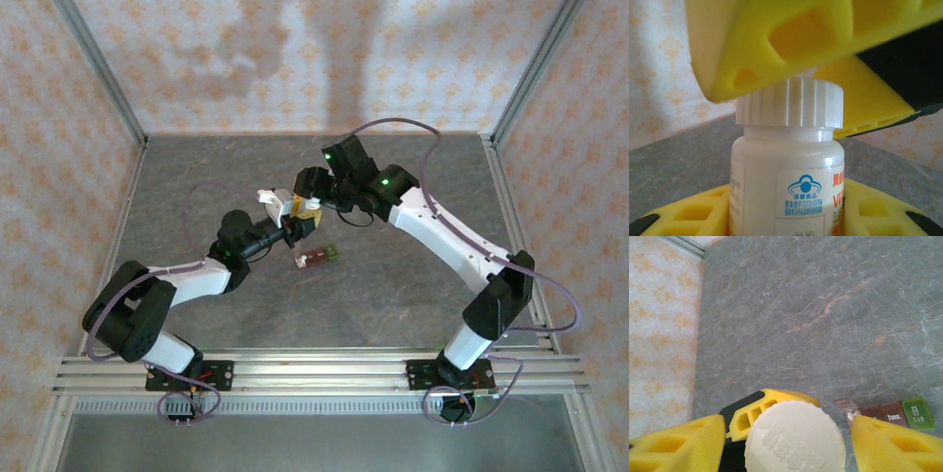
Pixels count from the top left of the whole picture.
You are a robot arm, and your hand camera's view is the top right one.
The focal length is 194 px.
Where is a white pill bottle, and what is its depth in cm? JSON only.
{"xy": [786, 167], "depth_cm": 5.6}
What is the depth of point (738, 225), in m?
0.062
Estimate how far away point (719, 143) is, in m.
0.510
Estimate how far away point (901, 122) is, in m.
0.101
